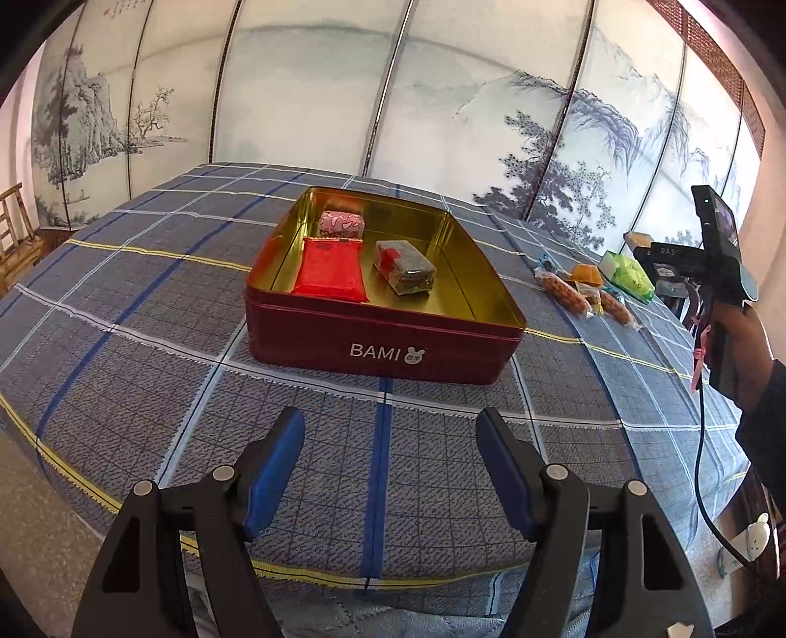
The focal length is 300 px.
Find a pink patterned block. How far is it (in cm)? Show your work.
Pixel: (334, 222)
Edges: (318, 223), (364, 225)
Size in the image = sqrt((364 - 318)^2 + (225 - 223)^2) = 46 px
Real size: about 5.1 cm
Distance from the camera = focal length * real size / size in the image = 300 * 5.1 / 46 = 33.3 cm
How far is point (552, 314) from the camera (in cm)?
32.5
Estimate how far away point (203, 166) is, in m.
0.561
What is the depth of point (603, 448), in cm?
18.0
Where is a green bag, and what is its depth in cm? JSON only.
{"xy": [623, 271], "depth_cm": 50.9}
